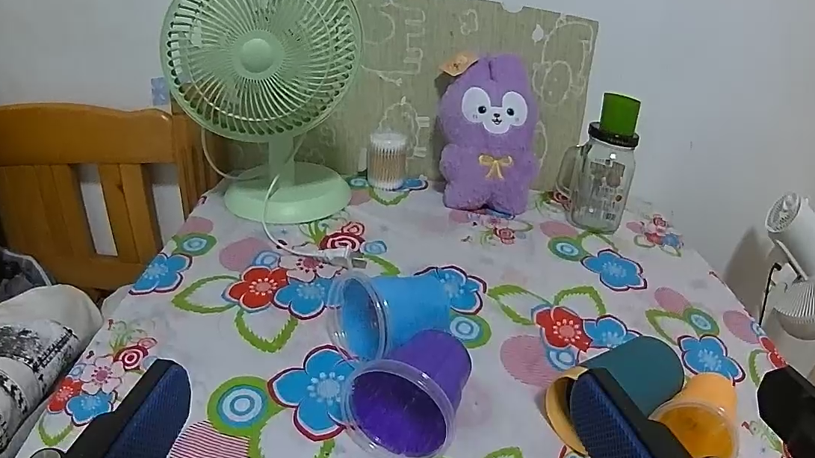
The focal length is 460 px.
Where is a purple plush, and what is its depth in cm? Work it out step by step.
Position in the image: (489, 140)
Opposite edges: (442, 136), (534, 135)
Apparent size = sqrt((534 - 442)^2 + (136 - 135)^2) = 92 px
Actual size: about 12.8 cm
Depth = focal length * actual size / apparent size = 460 * 12.8 / 92 = 64.0 cm
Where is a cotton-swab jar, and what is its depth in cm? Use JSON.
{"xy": [388, 159], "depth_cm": 66.0}
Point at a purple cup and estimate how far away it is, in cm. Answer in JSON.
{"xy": [411, 402], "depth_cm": 30.9}
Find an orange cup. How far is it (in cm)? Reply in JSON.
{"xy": [696, 415], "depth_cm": 23.5}
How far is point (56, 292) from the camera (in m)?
0.578
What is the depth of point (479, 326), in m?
0.410
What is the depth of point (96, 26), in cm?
58.9
